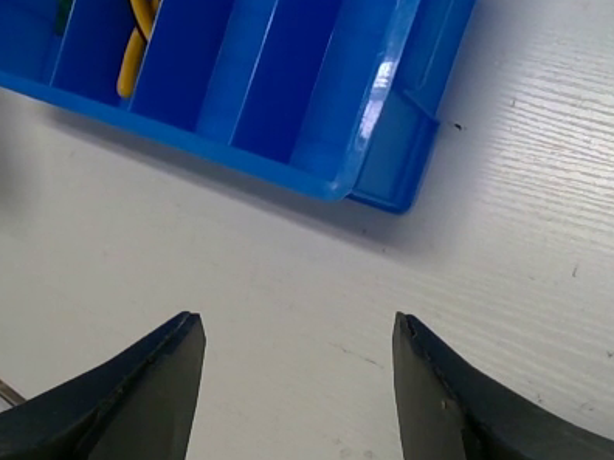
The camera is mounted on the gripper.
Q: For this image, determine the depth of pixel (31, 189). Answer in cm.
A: The depth is 51.8 centimeters.
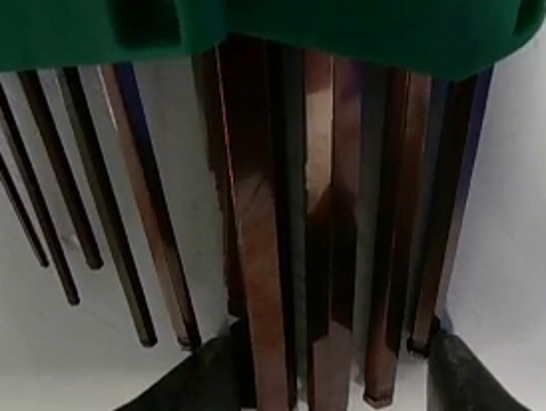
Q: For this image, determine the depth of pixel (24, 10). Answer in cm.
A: The depth is 8.1 centimeters.
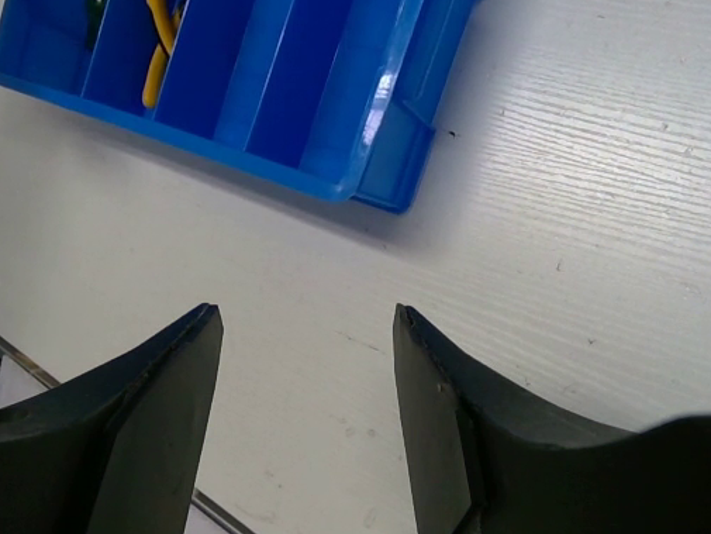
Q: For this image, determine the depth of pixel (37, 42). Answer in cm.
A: The depth is 42.6 centimeters.
